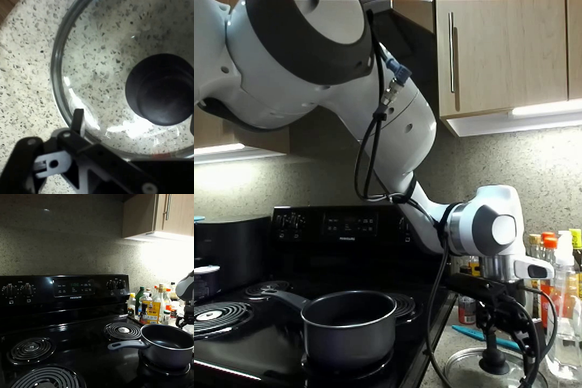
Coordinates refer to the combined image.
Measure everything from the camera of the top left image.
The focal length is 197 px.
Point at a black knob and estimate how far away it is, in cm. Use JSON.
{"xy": [165, 91], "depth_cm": 13.1}
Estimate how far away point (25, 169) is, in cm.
8.7
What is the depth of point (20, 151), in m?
0.099
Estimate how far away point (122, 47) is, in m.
0.180
